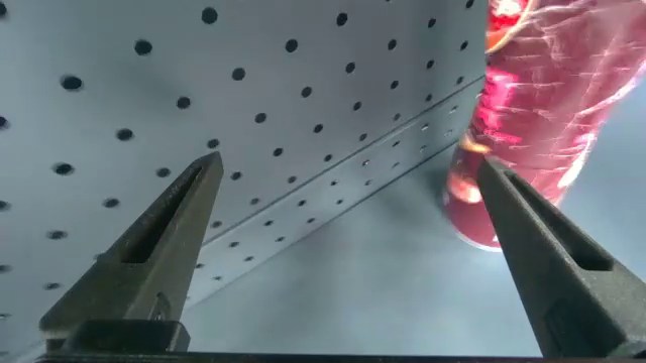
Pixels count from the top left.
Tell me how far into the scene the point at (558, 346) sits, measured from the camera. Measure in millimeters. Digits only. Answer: 82
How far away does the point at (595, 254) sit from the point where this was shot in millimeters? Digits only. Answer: 83
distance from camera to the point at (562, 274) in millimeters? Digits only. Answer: 81
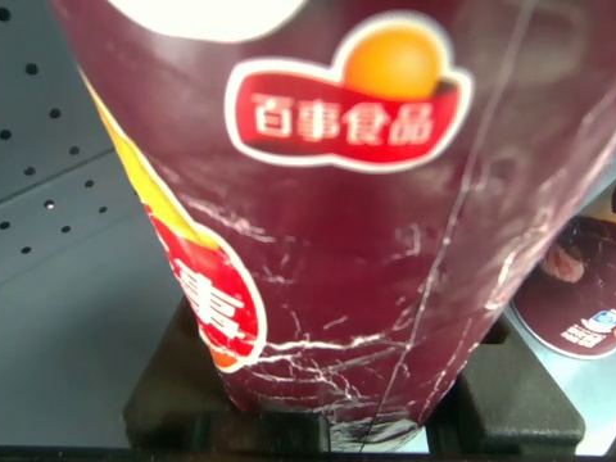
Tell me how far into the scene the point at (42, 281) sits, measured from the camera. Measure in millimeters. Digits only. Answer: 239
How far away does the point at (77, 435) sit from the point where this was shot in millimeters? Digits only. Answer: 193
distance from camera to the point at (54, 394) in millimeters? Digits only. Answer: 203
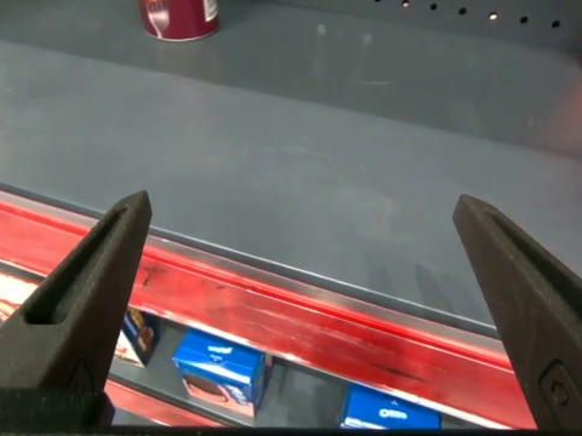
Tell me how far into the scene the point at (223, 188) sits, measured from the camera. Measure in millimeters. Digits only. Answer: 225
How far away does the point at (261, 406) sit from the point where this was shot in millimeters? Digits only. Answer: 510
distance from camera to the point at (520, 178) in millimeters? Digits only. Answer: 231
